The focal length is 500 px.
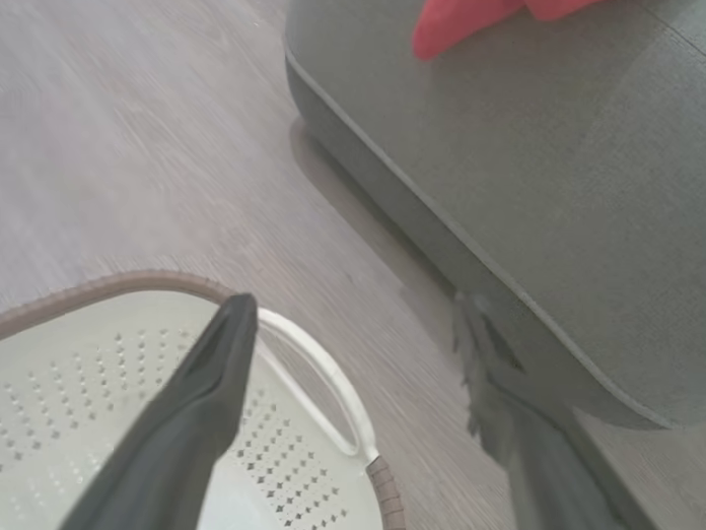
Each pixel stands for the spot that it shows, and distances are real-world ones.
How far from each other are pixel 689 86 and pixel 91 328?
1.352 feet

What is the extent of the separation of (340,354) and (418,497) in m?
0.14

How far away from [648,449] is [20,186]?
0.72 meters

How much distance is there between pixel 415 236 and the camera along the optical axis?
531mm

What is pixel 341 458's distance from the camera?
0.948ft

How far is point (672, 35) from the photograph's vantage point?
321 mm

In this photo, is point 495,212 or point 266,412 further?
point 495,212

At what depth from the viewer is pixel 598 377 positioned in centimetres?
42.3

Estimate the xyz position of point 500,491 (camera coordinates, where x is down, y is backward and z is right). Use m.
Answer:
(0.213, -0.463, 0.138)

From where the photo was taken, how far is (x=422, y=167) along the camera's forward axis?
0.46m

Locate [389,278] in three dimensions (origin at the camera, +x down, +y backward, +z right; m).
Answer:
(0.015, -0.560, 0.040)

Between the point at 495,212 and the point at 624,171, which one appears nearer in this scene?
the point at 624,171

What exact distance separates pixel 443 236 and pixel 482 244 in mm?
49

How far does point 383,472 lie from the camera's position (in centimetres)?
26.9

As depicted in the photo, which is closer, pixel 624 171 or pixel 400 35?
pixel 624 171

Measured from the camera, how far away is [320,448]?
0.993ft

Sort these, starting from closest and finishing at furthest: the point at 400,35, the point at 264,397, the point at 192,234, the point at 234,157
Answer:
the point at 264,397 < the point at 400,35 < the point at 192,234 < the point at 234,157

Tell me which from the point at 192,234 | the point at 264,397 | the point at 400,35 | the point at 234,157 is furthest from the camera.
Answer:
the point at 234,157

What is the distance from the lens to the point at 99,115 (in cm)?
54.3

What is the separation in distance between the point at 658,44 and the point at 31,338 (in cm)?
43.0

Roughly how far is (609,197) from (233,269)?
0.34 metres

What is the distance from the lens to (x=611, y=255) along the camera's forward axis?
37.7cm

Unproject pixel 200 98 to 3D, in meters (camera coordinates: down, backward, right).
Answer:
(-0.209, -0.614, -0.192)
